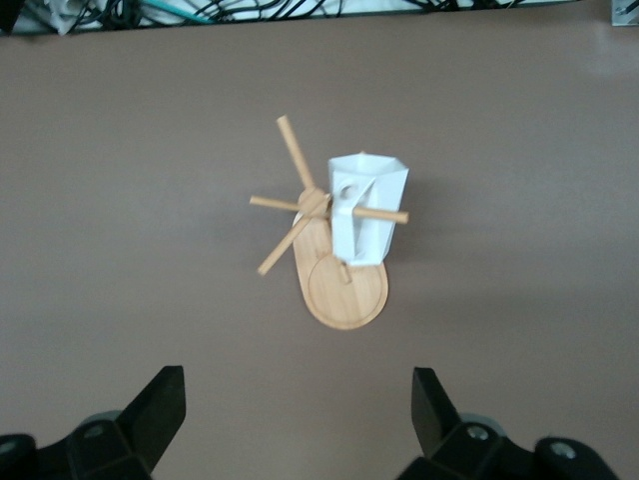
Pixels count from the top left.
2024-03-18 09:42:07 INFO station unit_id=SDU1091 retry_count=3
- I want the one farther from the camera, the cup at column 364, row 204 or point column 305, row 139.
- I'd go with point column 305, row 139.
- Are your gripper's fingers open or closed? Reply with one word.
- Open
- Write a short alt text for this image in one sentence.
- A white mug hangs on a wooden rack with several pegs on a plain grey-brown surface.
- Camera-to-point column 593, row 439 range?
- 617 mm, roughly.
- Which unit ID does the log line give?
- The unit ID is SDU1091.
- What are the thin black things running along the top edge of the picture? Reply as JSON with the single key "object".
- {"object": "cables"}
